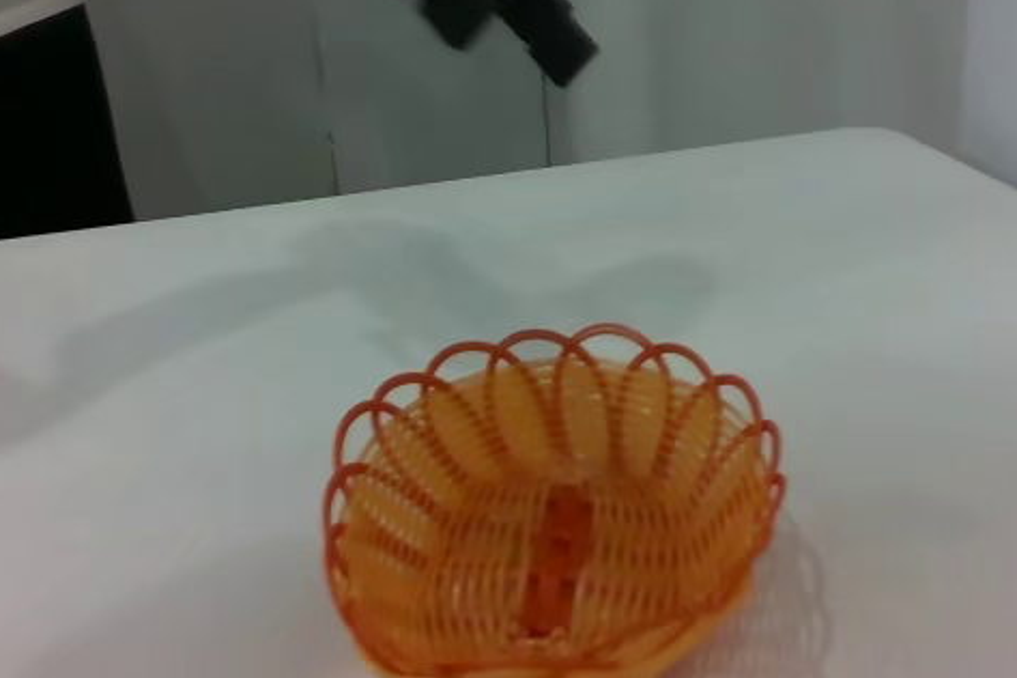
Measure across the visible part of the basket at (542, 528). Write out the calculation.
True size: about 13.5 cm
Edge pixels: (326, 543), (776, 512)
Size in pixels = sqrt((776 - 326)^2 + (543 - 512)^2) = 451 px
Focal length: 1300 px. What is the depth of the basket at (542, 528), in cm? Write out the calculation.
Distance from the camera = focal length * true size / size in pixels = 1300 * 13.5 / 451 = 38.9 cm
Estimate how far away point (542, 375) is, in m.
0.465
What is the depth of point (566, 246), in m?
0.695
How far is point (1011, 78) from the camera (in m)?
0.795
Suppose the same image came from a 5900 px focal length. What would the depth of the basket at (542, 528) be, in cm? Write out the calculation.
Distance from the camera = focal length * true size / size in pixels = 5900 * 13.5 / 451 = 176.6 cm
